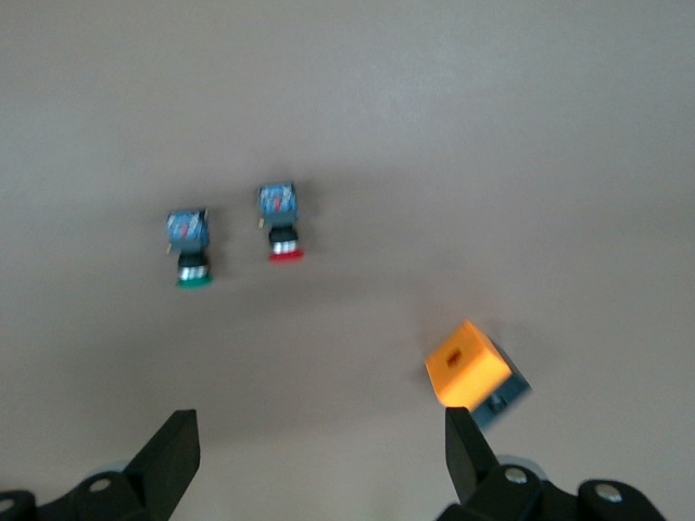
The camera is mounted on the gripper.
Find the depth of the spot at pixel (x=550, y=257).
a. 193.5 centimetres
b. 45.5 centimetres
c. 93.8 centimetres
b. 45.5 centimetres
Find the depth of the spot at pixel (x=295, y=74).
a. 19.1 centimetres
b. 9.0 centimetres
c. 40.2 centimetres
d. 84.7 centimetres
c. 40.2 centimetres
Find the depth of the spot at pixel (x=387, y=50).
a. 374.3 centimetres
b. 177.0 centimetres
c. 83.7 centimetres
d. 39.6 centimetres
d. 39.6 centimetres
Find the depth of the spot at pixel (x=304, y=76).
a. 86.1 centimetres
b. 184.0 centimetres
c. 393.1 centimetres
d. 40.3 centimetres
d. 40.3 centimetres
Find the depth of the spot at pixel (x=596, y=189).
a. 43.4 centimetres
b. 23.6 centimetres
a. 43.4 centimetres
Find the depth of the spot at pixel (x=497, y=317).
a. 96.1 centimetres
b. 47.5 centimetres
b. 47.5 centimetres
